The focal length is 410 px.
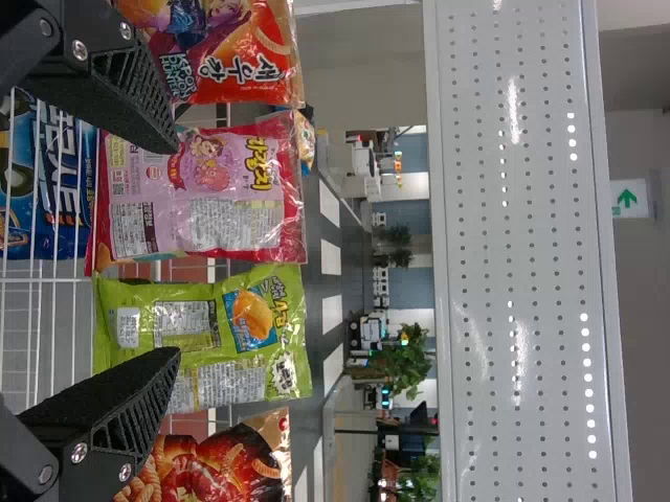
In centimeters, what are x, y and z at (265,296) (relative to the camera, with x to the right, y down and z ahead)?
(-8.3, 5.3, 46.0)

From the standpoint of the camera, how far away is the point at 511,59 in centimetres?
46.4

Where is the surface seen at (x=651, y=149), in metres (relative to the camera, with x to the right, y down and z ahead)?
(1.859, -0.596, 2.435)

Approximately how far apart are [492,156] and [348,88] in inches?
65.39

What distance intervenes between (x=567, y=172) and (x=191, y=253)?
41.4cm

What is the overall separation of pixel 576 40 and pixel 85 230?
0.590 m

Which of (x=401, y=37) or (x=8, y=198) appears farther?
(x=401, y=37)

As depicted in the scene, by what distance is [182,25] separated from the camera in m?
0.438

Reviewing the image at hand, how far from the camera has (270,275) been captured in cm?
46.9

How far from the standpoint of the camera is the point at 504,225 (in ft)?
1.484

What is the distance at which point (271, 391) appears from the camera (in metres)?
0.461

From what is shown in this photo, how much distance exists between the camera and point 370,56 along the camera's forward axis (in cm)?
174.1

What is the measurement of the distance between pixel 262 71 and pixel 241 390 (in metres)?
0.349

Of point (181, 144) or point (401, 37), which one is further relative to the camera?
point (401, 37)

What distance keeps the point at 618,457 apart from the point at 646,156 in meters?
2.650

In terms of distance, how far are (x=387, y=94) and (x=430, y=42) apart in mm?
1636

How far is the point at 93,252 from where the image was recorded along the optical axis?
40.9 cm

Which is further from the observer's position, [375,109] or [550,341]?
[375,109]

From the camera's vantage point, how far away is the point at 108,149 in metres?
0.398

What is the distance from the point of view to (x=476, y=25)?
475 mm

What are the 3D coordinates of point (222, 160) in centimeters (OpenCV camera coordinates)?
(-12.1, -9.1, 42.6)
